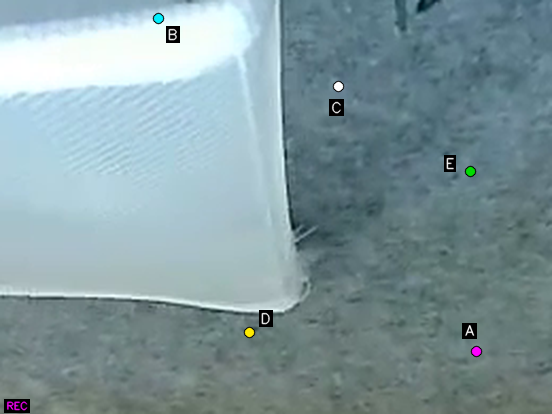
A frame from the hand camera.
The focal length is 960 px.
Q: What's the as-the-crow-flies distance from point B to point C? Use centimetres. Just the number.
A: 15.8
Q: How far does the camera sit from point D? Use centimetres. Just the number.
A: 34.9
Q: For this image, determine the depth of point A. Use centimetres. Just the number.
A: 35.2
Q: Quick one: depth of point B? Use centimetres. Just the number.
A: 11.1
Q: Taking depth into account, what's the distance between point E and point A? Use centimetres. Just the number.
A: 9.3
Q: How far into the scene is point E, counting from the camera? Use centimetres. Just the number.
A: 28.7
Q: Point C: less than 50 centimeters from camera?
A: Yes.
